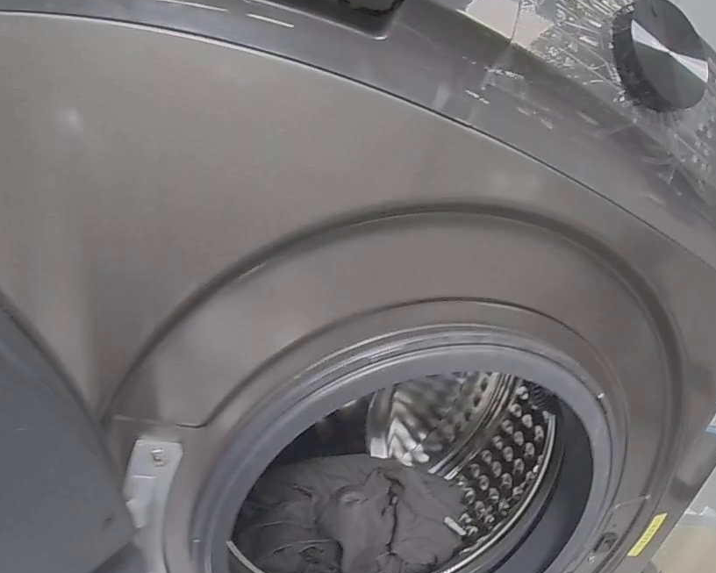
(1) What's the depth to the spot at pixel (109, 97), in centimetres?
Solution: 16.8
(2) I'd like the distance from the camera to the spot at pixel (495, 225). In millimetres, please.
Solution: 223
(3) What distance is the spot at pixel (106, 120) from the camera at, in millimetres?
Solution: 170
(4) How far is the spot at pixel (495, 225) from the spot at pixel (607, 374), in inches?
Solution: 5.5
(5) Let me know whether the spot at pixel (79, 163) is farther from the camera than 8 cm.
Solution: yep
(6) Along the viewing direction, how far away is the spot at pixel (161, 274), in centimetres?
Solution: 19.2
